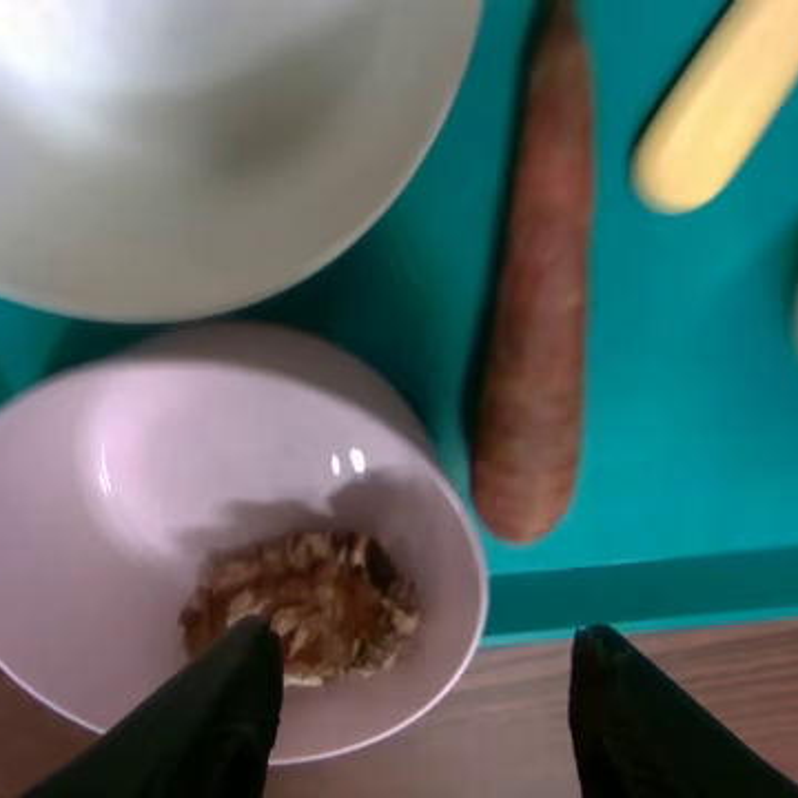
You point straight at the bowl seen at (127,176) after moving 6.0 centimetres to the left and 4.9 centimetres up.
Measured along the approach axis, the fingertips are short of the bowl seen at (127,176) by 7.8 centimetres.
